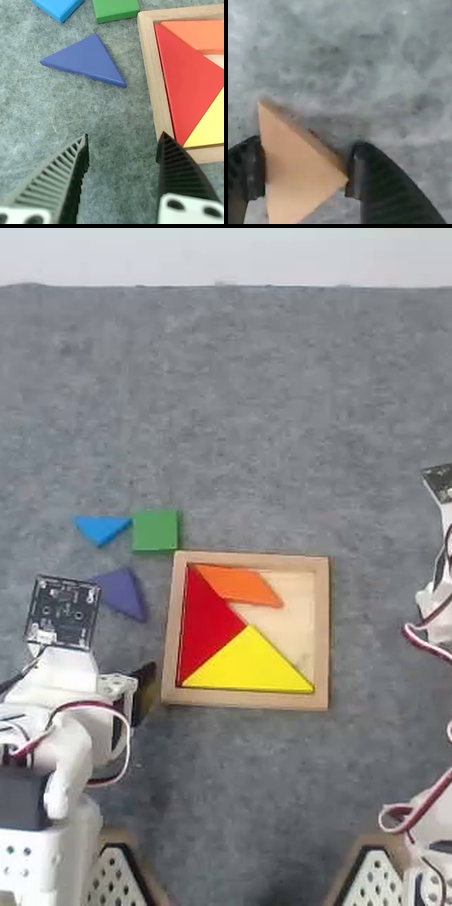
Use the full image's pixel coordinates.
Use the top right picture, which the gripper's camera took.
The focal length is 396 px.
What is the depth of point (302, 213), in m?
0.12
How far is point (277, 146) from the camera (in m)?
0.11
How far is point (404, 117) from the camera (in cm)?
11.8
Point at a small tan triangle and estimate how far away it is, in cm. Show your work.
Location: (294, 180)
Edge pixels: (266, 171), (343, 164)
Size in the image = √((343 - 266)² + (171 - 164)²) = 77 px
Real size ≈ 2.3 cm
Depth = focal length × real size / size in the image = 396 × 2.3 / 77 = 11.8 cm
